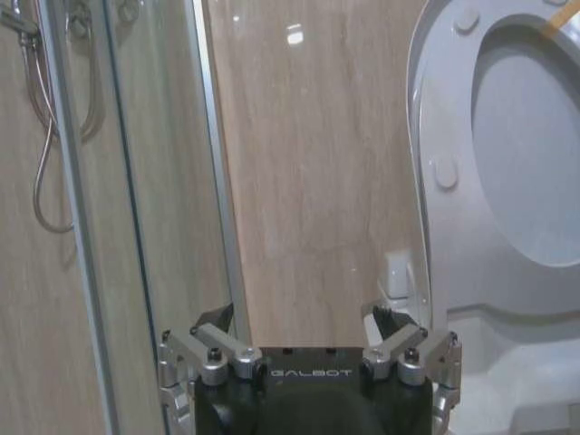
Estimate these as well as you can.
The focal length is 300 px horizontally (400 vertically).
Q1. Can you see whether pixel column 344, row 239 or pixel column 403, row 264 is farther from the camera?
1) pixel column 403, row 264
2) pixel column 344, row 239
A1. 2) pixel column 344, row 239

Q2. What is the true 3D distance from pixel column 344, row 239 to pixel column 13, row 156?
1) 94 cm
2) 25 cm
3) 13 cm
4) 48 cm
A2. 1) 94 cm

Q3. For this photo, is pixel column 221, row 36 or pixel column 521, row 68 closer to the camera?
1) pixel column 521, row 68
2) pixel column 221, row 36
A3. 1) pixel column 521, row 68

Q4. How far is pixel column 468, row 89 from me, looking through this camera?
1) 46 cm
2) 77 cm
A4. 1) 46 cm

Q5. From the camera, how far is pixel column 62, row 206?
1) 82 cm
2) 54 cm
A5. 1) 82 cm

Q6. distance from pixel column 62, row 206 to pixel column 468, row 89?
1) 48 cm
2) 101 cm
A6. 2) 101 cm

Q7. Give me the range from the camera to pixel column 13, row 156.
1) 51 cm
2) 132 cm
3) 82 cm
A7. 3) 82 cm

